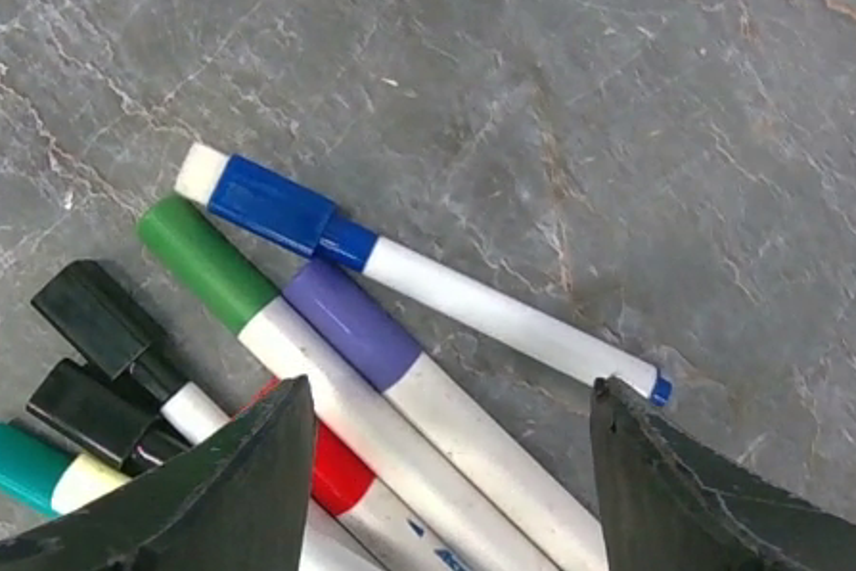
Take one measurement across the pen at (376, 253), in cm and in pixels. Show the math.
True size ≈ 11.3 cm
Edge pixels: (182, 165), (671, 388)
Size in the image = sqrt((671 - 182)^2 + (388 - 165)^2) = 537 px
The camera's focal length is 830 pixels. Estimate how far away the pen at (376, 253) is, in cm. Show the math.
Distance from the camera = focal length * true size / size in the image = 830 * 11.3 / 537 = 17.5 cm
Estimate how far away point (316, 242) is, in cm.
16.8
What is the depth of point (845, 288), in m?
0.189
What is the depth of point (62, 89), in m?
0.172
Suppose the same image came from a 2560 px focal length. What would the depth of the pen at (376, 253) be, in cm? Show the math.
Distance from the camera = focal length * true size / size in the image = 2560 * 11.3 / 537 = 53.9 cm
